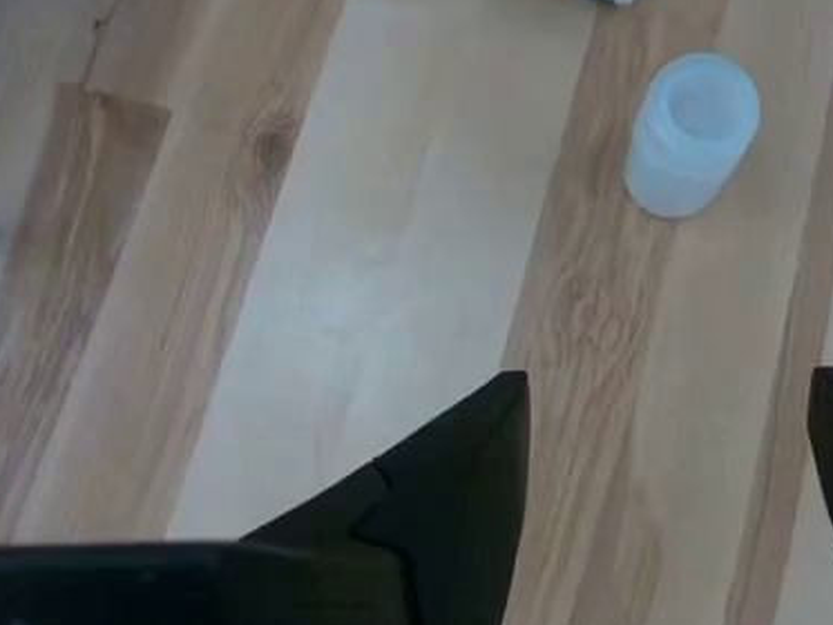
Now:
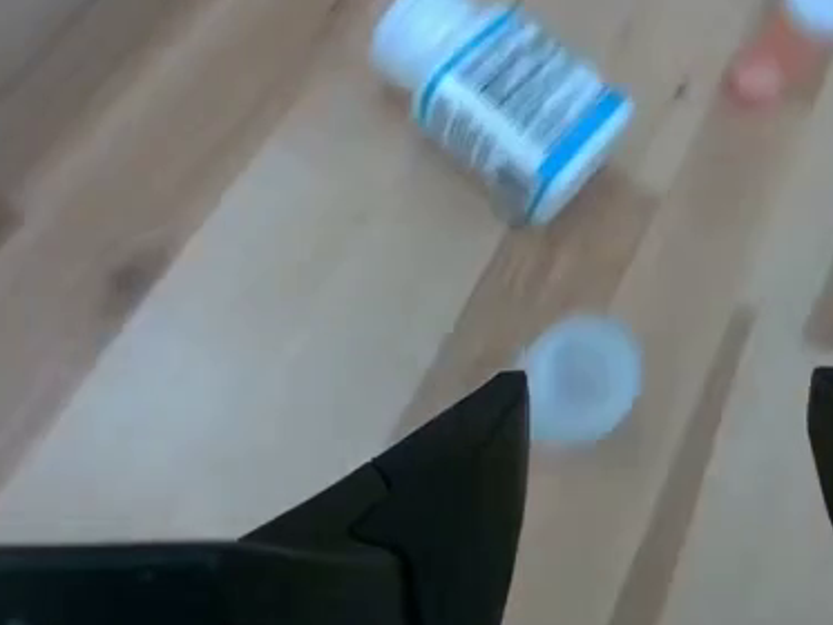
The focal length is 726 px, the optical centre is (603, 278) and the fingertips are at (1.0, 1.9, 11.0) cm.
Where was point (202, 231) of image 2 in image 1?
[319, 86]
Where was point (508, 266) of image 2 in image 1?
[604, 51]
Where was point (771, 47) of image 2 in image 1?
out of view
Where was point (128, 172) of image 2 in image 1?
[240, 52]
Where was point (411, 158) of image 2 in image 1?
out of view
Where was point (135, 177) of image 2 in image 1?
[247, 54]
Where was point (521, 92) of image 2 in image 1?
out of view
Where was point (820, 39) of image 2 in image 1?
out of view
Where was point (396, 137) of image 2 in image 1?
out of view
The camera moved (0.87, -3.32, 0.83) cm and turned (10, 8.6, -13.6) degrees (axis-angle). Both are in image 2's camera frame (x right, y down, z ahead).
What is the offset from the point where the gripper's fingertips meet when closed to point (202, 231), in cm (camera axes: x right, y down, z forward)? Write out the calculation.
In image 1: (319, 86)
Lens distortion: small
Without the rotation = (319, 86) rotated by (-10, -8.6, 13.6) degrees = (241, 132)
Parallax in y = 132 − 231 = -99 px
Pixels from centre = 132 − 278 = -146 px
Depth = (focal length × move down − pixels from centre × move ahead) / parallax = (726 × (-3.32) − (-146) × 0.83) / (-99) = (-2410.32 − (-121.18)) / (-99) = -2289.14 / (-99) = 23.1 cm
Right of the camera = (x − centre x) × depth / focal length = (202 − 603) × 23.1 / 726 = -12.8 cm
Down from the camera = (y − centre y) × depth / focal length = (231 − 278) × 23.1 / 726 = -1.5 cm
Offset = (right, down, depth) − fingertips = (-12.8, -1.5, 23.1) − (1.0, 1.9, 11.0) = (-13.8, -3.4, 12.1) cm
Between the fingers? no
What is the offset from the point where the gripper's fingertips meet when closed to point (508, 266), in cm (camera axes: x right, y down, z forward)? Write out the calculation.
In image 1: (604, 51)
Lens distortion: small
Without the rotation = (604, 51) rotated by (-10, -8.6, 13.6) degrees = (534, 176)
Parallax in y = 176 − 266 = -90 px
Pixels from centre = 176 − 278 = -102 px
Depth = (focal length × move down − pixels from centre × move ahead) / parallax = (726 × (-3.32) − (-102) × 0.83) / (-90) = (-2410.32 − (-84.66)) / (-90) = -2325.66 / (-90) = 25.8 cm
Right of the camera = (x − centre x) × depth / focal length = (508 − 603) × 25.8 / 726 = -3.4 cm
Down from the camera = (y − centre y) × depth / focal length = (266 − 278) × 25.8 / 726 = -0.4 cm
Offset = (right, down, depth) − fingertips = (-3.4, -0.4, 25.8) − (1.0, 1.9, 11.0) = (-4.4, -2.3, 14.8) cm
Between the fingers? no
